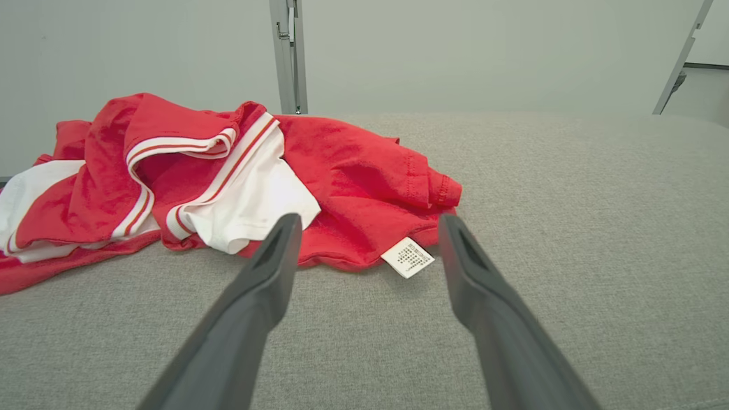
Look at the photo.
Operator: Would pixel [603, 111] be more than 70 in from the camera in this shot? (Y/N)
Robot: N
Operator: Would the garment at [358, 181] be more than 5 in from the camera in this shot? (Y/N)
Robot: Y
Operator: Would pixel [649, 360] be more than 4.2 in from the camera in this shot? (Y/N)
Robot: Y
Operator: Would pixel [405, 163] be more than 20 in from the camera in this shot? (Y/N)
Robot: N
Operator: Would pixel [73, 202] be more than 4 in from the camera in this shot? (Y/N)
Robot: Y
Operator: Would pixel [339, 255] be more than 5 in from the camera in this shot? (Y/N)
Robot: Y
